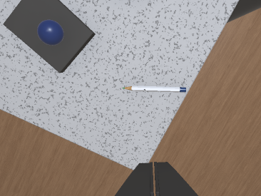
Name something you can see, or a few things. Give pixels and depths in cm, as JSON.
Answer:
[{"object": "box", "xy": [53, 9], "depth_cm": 40.6}, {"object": "ball", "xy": [50, 32], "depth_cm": 37.5}, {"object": "pencil", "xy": [156, 88], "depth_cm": 42.6}]

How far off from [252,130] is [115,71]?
1234 millimetres

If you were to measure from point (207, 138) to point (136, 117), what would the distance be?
1.064m

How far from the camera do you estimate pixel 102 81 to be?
44.1cm

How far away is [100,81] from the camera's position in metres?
0.441

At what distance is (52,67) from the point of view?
44.4 cm

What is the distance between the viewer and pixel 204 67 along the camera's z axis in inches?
51.29

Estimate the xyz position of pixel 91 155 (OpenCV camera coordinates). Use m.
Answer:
(-0.243, 0.370, 1.451)

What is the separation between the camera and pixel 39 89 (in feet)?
1.488

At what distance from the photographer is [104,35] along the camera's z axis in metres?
0.427

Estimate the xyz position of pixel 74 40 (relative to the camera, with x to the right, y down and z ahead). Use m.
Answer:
(-0.095, -0.099, 0.412)

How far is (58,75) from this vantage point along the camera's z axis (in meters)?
0.446

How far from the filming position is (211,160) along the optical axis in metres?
1.396
